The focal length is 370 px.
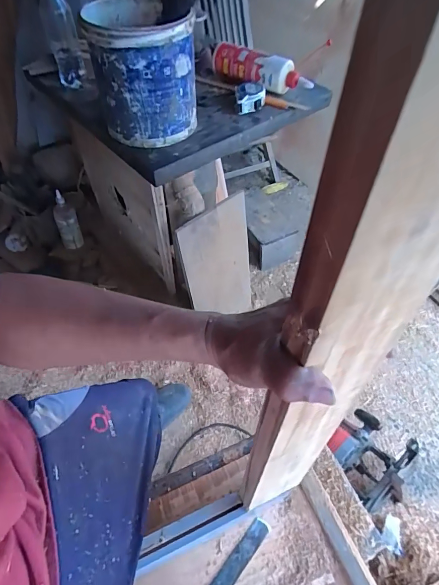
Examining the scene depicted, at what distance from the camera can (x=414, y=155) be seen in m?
0.130

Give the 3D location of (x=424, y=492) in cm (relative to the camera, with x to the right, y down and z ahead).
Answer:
(61.6, 60.2, 109.9)

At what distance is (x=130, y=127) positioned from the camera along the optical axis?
0.654m

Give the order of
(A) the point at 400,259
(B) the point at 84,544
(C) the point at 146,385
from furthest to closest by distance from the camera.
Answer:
(C) the point at 146,385, (B) the point at 84,544, (A) the point at 400,259

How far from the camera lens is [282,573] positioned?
57.2 cm

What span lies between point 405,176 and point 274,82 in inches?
29.25

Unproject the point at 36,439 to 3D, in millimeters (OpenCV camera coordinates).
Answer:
(-252, 202, 502)

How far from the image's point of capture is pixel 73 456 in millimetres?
527

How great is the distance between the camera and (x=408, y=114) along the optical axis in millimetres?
114

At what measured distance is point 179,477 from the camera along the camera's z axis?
678 millimetres

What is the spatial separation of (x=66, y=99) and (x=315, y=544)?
1043 millimetres

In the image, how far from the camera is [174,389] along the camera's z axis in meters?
1.261

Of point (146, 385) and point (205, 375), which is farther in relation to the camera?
point (205, 375)

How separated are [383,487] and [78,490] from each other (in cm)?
79.4

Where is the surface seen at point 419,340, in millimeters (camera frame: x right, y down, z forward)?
(770, 185, 1405)

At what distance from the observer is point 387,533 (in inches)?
39.50

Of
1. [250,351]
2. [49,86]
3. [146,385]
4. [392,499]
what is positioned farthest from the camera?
[392,499]

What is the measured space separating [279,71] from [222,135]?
0.198 metres

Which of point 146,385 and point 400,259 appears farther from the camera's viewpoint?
point 146,385

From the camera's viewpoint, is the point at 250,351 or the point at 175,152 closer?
the point at 250,351

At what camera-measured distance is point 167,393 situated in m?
1.245

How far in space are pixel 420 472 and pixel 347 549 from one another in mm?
701

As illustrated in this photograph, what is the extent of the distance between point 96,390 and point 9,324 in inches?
15.25
